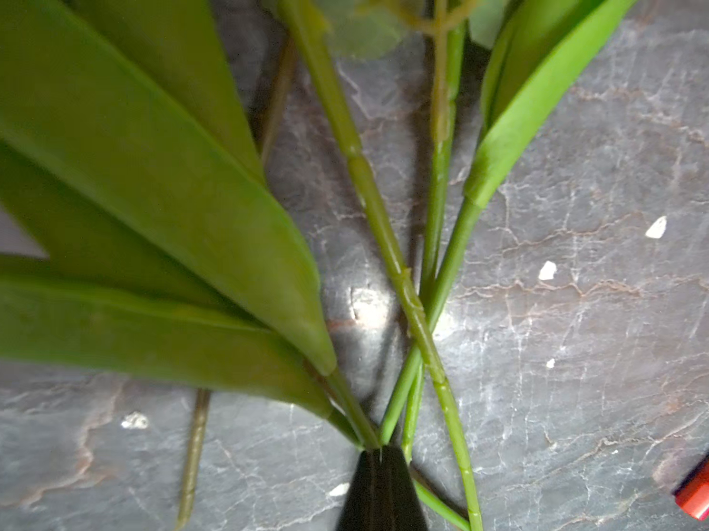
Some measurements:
Q1. For the fingers to point straight at the stem at (202, 400), how much horizontal and vertical travel is needed?
(1) right 5.6 cm and up 1.2 cm
(2) left 5.6 cm and up 1.2 cm
A1. 2

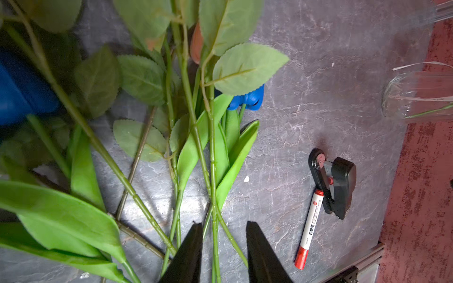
Q2. For the fingers to point straight at the stem at (40, 130), how much horizontal and vertical travel is needed?
(1) right 12.0 cm and up 4.7 cm
(2) left 12.0 cm and down 4.7 cm
(3) left 12.0 cm and up 4.7 cm
(4) right 12.0 cm and down 4.7 cm
A2. 3

